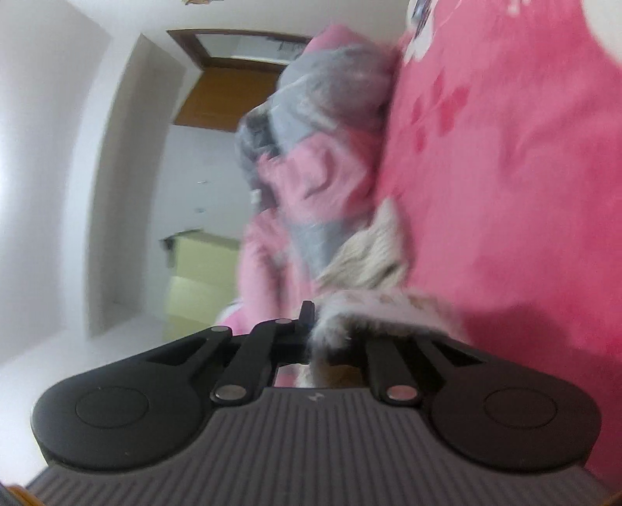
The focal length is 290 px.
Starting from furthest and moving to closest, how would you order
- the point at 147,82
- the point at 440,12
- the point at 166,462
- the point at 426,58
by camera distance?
the point at 147,82 > the point at 426,58 > the point at 440,12 > the point at 166,462

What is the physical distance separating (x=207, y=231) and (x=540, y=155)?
2.770 metres

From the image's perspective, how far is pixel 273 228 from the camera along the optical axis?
0.927 metres

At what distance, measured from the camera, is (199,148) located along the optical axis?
2.498 metres

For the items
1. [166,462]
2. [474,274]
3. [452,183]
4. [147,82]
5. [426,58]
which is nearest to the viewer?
[166,462]

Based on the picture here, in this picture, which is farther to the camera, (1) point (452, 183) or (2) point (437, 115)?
(2) point (437, 115)

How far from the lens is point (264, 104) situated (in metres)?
0.850

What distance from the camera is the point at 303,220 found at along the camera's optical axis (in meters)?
0.629

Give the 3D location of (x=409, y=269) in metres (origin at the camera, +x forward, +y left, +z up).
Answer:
(0.315, -0.104, -0.031)

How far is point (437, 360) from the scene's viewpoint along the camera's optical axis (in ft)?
0.228

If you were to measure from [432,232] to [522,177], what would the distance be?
0.456 ft

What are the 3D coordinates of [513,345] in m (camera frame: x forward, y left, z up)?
(0.118, -0.102, -0.054)

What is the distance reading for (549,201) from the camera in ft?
0.369

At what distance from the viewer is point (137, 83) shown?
6.375 feet

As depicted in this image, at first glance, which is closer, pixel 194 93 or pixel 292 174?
pixel 292 174

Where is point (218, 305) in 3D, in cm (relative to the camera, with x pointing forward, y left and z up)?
(232.7, 84.3, -54.4)

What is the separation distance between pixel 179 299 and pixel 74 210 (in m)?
1.245

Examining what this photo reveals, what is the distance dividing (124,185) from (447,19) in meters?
2.995

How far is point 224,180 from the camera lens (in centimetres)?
257.3

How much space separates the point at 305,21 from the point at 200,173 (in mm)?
1688

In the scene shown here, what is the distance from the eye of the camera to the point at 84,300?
190.2 cm

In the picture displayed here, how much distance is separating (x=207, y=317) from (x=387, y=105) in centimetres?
228.0

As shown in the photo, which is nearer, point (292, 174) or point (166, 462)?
point (166, 462)
